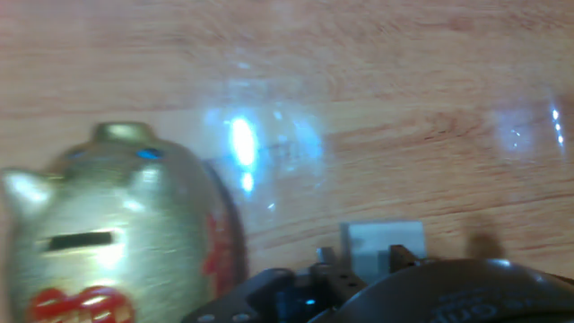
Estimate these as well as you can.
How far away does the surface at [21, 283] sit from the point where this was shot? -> Approx. 207 mm.
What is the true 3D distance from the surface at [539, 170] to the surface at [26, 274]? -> Approx. 360 mm.
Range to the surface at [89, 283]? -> Approx. 199 mm.
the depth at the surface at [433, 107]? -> Approx. 331 mm.
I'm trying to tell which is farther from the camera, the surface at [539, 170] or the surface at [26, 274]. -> The surface at [539, 170].
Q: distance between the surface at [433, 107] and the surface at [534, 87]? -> Approx. 85 mm.
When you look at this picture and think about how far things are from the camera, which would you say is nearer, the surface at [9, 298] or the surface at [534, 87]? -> The surface at [9, 298].
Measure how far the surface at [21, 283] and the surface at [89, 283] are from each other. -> Approx. 40 mm.
